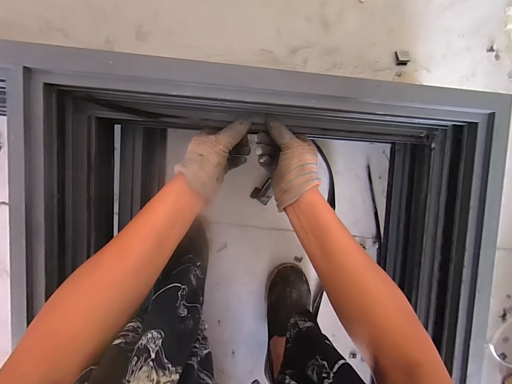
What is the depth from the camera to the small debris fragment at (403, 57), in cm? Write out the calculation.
Edges: (395, 57), (410, 57)
Physical span across the line of sight ≈ 3.4 cm
Span in pixels = 410 − 395 = 15 px
Focal length ≈ 250 px
Depth = focal length × physical span / span in pixels = 250 × 3.4 / 15 = 56.7 cm
